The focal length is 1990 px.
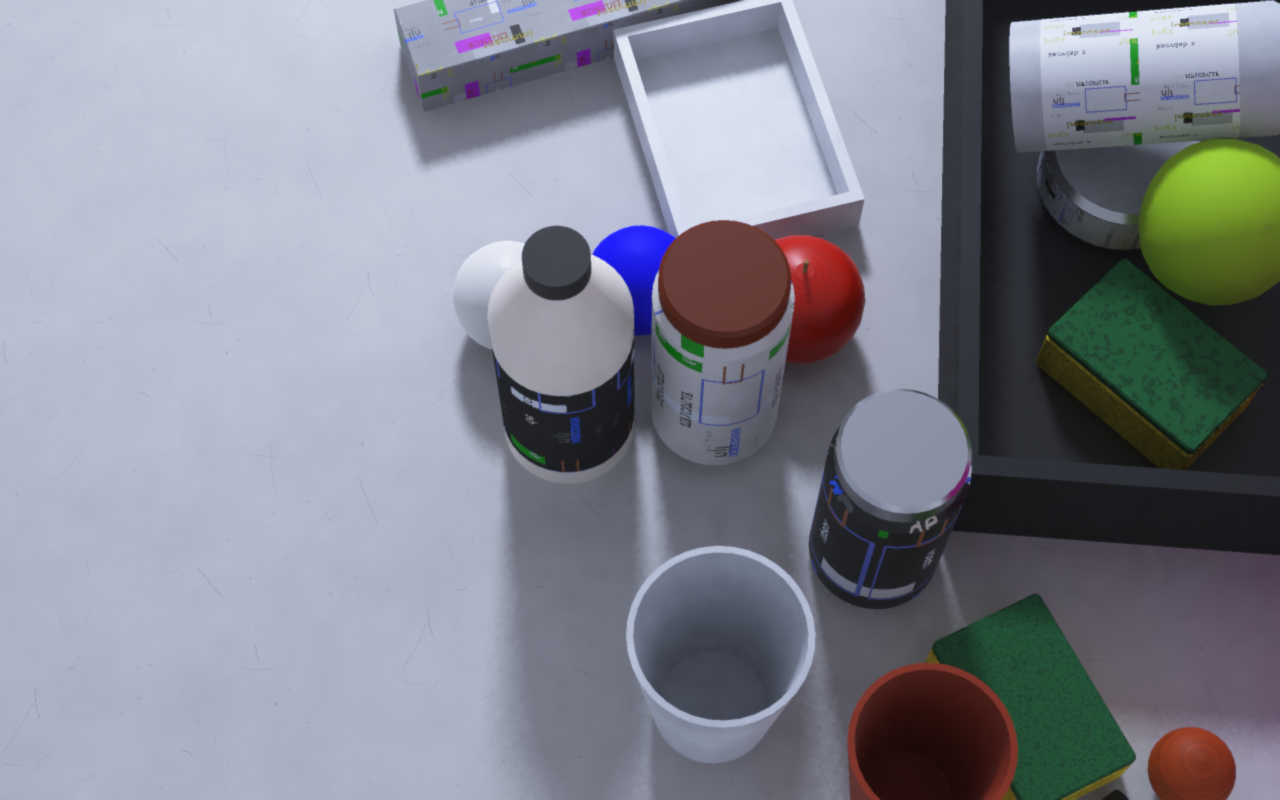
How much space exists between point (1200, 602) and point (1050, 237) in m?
0.211

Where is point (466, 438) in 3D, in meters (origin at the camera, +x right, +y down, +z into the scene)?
(-0.089, 0.020, 1.015)

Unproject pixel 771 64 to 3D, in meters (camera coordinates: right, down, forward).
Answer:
(0.073, -0.187, 1.106)

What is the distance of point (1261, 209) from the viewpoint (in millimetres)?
951

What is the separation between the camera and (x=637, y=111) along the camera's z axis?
3.513ft

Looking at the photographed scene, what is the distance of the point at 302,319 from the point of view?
1.043m

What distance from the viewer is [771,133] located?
1.087 metres

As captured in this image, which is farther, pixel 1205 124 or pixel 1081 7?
pixel 1081 7

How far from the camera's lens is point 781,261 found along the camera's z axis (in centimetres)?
88.9

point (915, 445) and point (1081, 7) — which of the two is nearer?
point (915, 445)

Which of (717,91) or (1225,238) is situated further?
(717,91)

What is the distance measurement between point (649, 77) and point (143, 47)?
0.934 feet

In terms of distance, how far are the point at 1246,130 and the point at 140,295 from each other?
0.572 metres

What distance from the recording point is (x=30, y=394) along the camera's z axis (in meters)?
1.025

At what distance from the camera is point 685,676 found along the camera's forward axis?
0.959 metres

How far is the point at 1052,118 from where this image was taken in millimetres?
985

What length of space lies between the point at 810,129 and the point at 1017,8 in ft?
0.473
